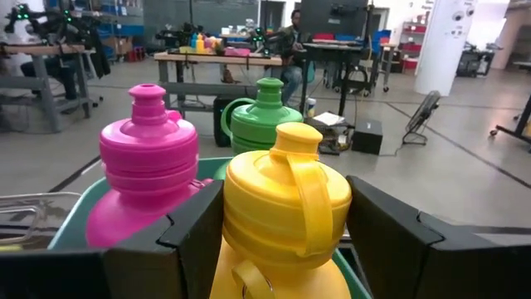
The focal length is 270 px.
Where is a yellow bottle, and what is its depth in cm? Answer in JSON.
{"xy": [286, 208], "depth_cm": 8.2}
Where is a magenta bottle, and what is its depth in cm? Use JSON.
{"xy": [150, 178], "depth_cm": 13.2}
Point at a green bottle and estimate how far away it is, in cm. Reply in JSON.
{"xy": [267, 112], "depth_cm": 17.5}
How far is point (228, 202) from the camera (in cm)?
9.2
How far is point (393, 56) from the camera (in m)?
6.111
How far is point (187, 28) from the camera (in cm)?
289.0
